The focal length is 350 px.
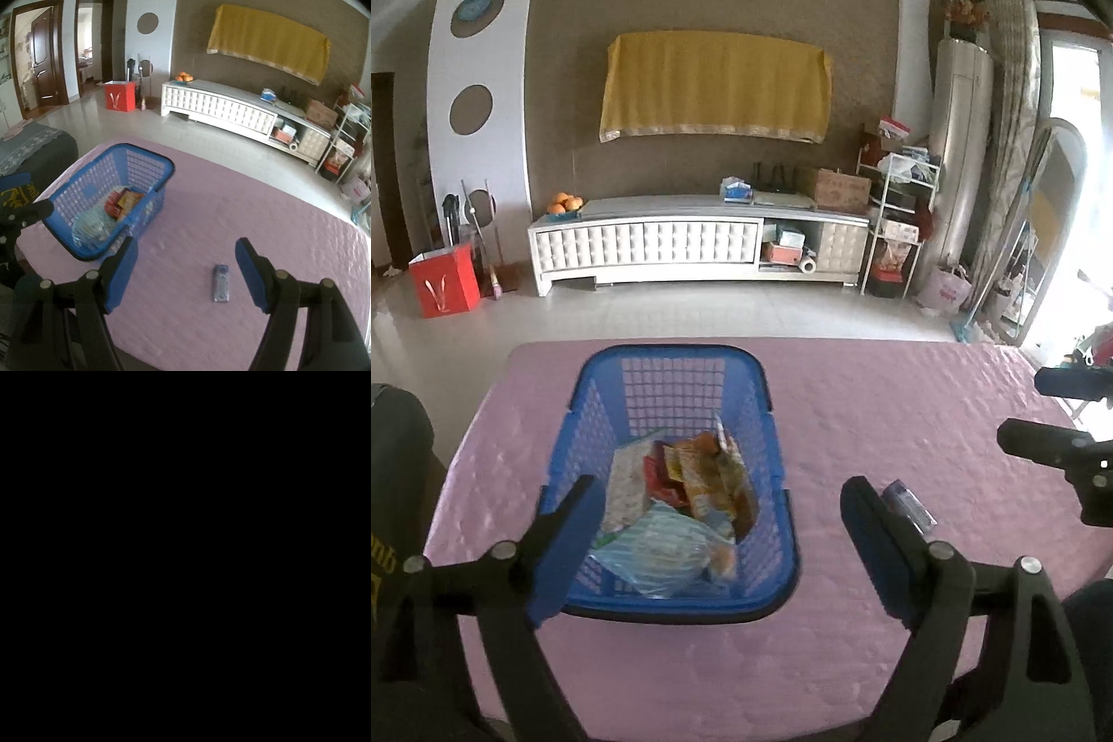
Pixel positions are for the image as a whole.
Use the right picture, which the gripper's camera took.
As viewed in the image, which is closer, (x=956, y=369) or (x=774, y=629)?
(x=774, y=629)

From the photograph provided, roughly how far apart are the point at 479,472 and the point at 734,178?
1750 mm

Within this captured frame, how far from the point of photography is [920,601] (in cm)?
5.9

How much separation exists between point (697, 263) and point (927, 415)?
1.427 metres

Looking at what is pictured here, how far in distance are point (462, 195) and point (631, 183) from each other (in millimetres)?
1056

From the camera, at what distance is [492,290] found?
5.224 feet

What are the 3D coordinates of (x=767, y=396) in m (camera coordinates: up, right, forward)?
(-0.024, 0.024, 0.327)

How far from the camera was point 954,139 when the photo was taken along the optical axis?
1371 mm

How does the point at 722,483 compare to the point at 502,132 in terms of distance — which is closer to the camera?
the point at 722,483

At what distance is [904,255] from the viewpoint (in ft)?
5.803

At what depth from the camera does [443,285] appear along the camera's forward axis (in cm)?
131.5

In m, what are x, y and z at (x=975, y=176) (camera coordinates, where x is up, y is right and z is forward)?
(1.130, 1.363, 1.454)

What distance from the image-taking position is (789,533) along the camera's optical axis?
21.7 centimetres

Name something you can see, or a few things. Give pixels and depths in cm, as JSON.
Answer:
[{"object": "pale blue striped bag", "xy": [658, 542], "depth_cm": 24.0}, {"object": "pink-covered worktop", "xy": [886, 433], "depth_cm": 47.5}]

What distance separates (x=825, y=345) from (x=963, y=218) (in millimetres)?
1759

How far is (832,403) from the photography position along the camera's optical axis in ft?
1.695

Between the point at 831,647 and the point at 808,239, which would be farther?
the point at 808,239

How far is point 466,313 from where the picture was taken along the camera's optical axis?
4.776 ft
